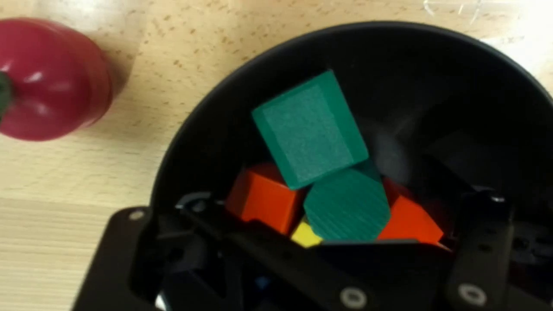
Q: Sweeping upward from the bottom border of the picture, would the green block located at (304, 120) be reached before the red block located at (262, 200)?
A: no
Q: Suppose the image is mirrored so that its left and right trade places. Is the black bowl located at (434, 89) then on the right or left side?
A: left
